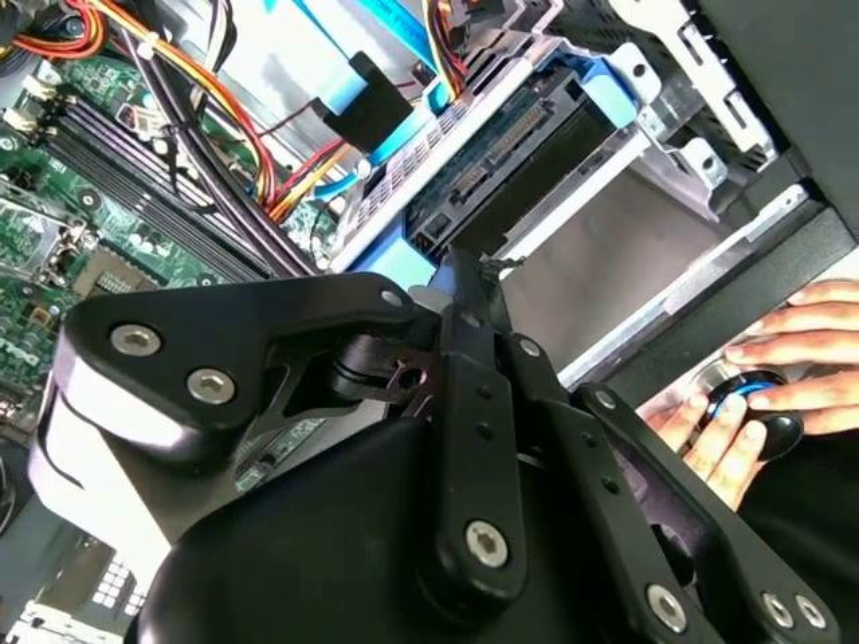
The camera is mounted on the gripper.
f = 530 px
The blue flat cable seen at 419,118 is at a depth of 21 centimetres.
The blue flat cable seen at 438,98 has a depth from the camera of 21 centimetres.
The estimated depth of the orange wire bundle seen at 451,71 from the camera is 18 centimetres.
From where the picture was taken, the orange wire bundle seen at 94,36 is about 22 centimetres away.
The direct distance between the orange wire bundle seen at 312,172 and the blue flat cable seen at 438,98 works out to 7 centimetres.
